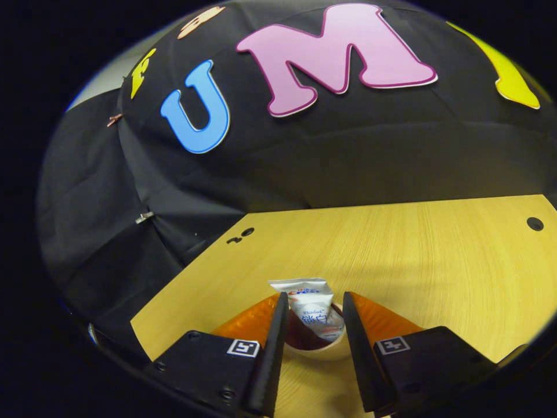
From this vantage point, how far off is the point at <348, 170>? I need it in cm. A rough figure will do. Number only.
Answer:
42
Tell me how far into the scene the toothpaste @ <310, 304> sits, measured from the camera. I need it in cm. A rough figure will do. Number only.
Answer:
14
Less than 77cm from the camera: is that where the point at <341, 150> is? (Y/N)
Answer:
Y
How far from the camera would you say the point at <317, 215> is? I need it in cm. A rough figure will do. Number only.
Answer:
54
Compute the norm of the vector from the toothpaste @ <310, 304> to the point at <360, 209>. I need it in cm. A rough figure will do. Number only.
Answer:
39
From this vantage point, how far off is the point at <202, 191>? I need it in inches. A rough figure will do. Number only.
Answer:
30
